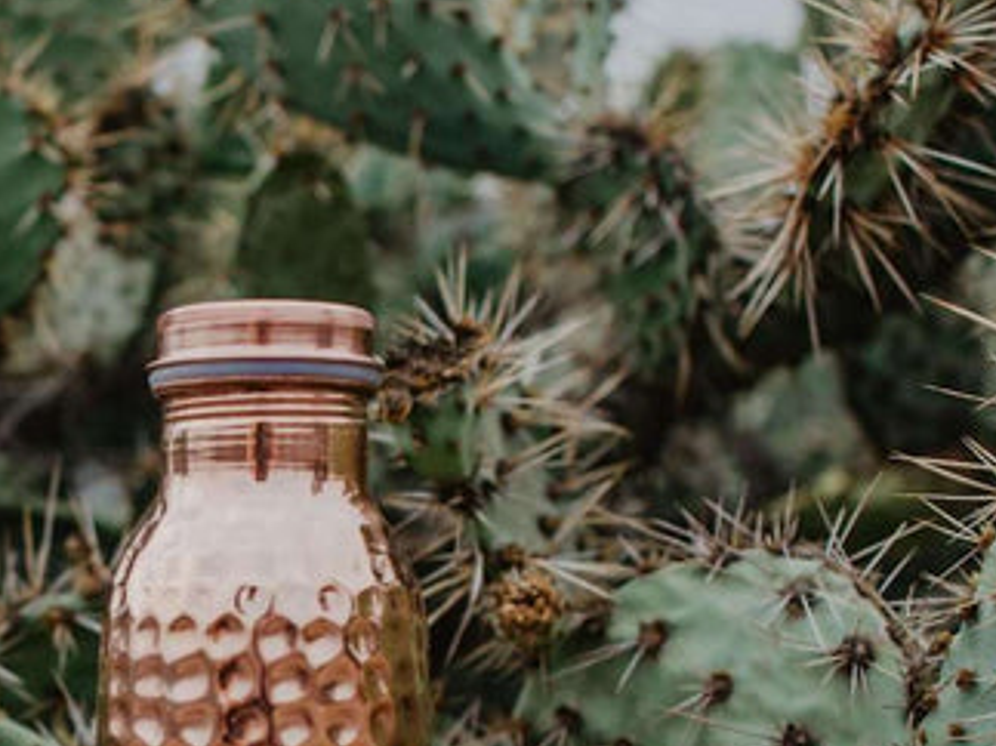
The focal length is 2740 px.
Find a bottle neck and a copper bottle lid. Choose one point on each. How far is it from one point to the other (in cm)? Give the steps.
Bottle neck: pixel (266, 433), depth ≈ 59.9 cm
Copper bottle lid: pixel (266, 343), depth ≈ 59.3 cm
Difference across the image ≈ 1.9 cm
Depth difference = 59.9 - 59.3 = 0.6 cm
Straight-line distance = sqrt(difference across the image^2 + depth difference^2) = sqrt(1.9^2 + 0.6^2) = 2.0 cm
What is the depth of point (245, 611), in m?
0.589
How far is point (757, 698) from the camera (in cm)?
70.4
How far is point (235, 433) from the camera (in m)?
0.600
